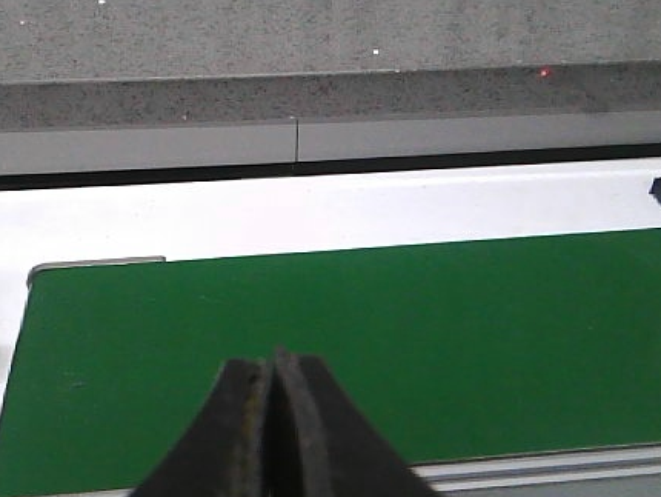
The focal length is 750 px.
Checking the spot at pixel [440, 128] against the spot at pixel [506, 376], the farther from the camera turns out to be the spot at pixel [440, 128].
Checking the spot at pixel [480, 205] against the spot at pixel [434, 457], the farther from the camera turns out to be the spot at pixel [480, 205].
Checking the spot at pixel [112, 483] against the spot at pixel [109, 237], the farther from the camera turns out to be the spot at pixel [109, 237].
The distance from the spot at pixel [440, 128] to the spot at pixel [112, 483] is 40.9 cm.
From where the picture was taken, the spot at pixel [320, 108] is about 59.6 cm away.
